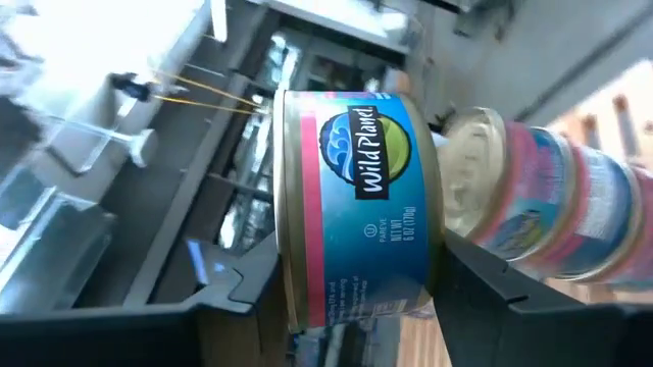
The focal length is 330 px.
Query: How long would a straight line from the Wild Planet can located at (352, 208) to the spot at pixel (626, 225) be? Roughly is fine.
Result: 177 millimetres.
Query: I want to know how far the Wild Planet can located at (352, 208) is from the camera. Roughly is fine.
Result: 82 millimetres.
Query: Would you say the spot at pixel (197, 203) lies more than 1500 millimetres from where the camera is? (yes/no)
Result: Yes.
Query: Is the spot at pixel (517, 230) less than 79 millimetres away from where the picture was taken? (yes/no)
Result: No.
